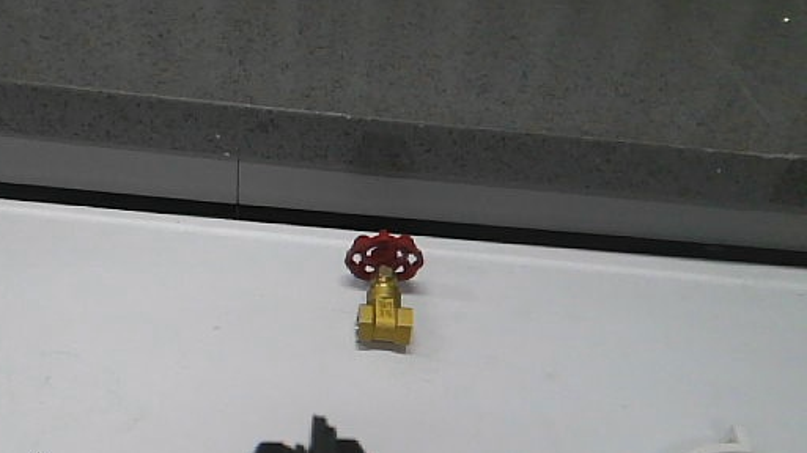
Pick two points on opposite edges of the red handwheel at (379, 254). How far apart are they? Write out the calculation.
True span ≈ 5.0 cm
Edges: (346, 254), (422, 254)
Span in the image = 422 − 346 = 76 px
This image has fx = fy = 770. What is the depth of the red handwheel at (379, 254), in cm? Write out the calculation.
Depth = focal length × true span / span in the image = 770 × 5.0 / 76 = 50.7 cm
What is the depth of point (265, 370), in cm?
46.9
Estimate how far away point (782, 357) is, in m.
0.505
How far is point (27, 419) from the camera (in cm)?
43.0
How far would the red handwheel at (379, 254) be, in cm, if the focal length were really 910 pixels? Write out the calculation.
Depth = focal length × true span / span in the image = 910 × 5.0 / 76 = 59.9 cm
